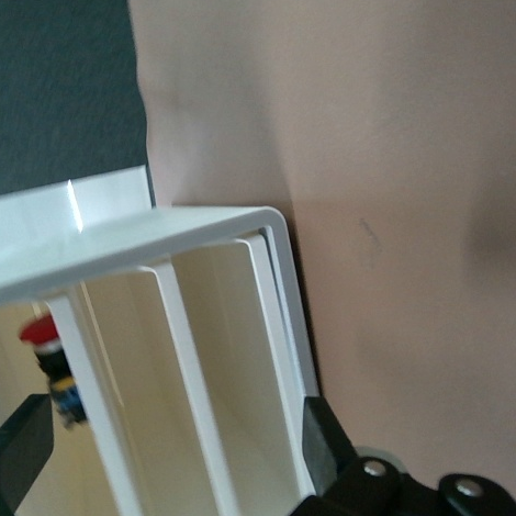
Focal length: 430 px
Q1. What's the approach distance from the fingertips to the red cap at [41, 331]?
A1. 11.7 cm

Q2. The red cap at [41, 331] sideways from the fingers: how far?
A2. 9.8 cm to the left

